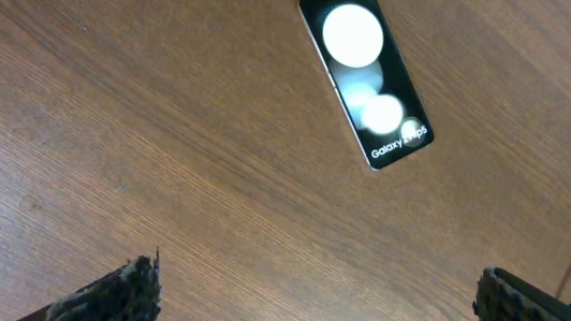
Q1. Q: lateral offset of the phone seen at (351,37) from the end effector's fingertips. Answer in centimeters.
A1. 2.4cm to the right, roughly.

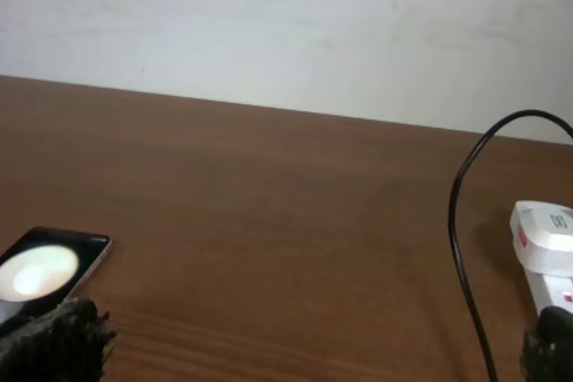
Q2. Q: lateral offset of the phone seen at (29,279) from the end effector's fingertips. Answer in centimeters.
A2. 21.1cm to the left, roughly.

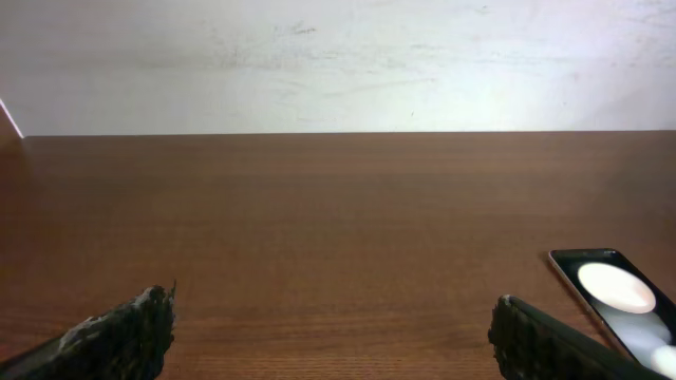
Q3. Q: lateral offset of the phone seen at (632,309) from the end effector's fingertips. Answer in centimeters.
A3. 24.7cm to the right, roughly.

